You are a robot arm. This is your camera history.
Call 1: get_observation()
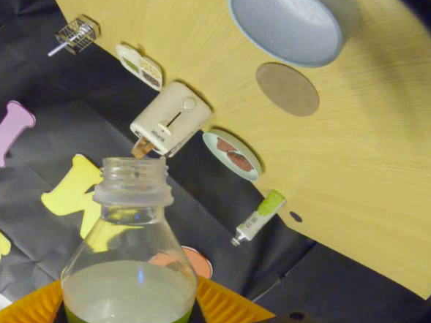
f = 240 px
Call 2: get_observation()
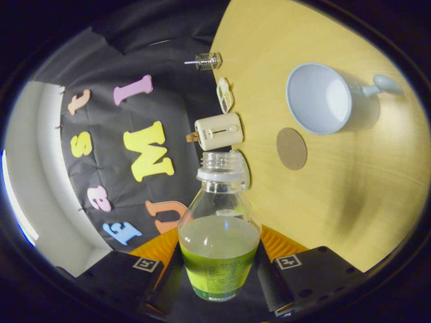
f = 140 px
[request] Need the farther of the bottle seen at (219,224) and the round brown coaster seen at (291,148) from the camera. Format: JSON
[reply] {"answer": "round brown coaster"}
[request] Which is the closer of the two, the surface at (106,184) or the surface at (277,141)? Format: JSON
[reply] {"answer": "surface at (277,141)"}
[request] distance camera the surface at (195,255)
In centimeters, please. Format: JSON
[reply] {"answer_cm": 7.7}
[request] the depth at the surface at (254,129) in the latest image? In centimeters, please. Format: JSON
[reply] {"answer_cm": 48.5}
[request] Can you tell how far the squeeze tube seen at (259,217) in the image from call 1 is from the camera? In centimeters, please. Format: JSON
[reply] {"answer_cm": 68.6}
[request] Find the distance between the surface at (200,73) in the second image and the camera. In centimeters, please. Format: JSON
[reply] {"answer_cm": 71.2}
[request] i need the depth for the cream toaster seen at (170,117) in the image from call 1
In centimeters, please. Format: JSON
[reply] {"answer_cm": 49.8}
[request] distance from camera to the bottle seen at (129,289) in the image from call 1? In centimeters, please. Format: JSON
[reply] {"answer_cm": 7.6}
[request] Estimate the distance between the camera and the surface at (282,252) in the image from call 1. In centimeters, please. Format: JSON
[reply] {"answer_cm": 100.4}
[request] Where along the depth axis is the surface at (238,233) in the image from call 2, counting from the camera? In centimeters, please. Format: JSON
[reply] {"answer_cm": 8.3}
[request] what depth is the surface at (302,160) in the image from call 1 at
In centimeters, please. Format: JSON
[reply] {"answer_cm": 51.6}
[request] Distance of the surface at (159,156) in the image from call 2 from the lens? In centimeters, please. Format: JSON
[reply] {"answer_cm": 82.2}
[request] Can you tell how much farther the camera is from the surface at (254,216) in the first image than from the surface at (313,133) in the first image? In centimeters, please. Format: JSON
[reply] {"answer_cm": 28.9}
